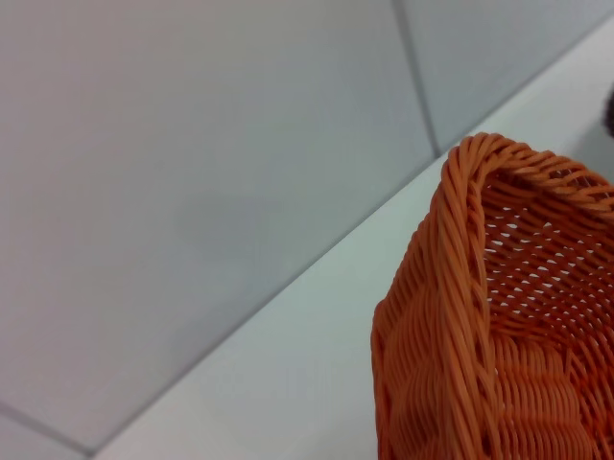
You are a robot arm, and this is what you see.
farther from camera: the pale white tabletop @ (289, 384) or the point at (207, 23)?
pale white tabletop @ (289, 384)

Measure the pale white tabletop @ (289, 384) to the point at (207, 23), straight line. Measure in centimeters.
28.3

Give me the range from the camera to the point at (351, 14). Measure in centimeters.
41.6

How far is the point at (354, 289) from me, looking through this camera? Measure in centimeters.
50.9

